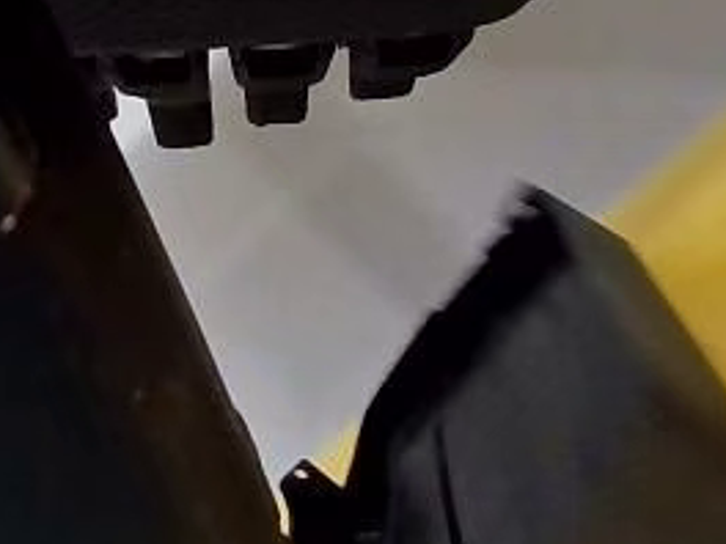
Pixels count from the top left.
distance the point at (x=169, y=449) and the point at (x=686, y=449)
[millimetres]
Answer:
Looks like 119 millimeters.
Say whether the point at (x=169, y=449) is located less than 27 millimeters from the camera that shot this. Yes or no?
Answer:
No
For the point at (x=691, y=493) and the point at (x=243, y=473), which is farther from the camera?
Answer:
My answer is the point at (x=691, y=493).
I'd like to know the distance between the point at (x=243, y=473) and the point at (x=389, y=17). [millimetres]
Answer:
~41 millimeters
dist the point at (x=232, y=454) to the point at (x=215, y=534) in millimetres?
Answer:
About 7 millimeters, straight-line.
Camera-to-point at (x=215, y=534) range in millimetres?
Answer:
Roughly 65 millimeters.
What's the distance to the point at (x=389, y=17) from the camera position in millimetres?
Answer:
Around 74 millimeters.
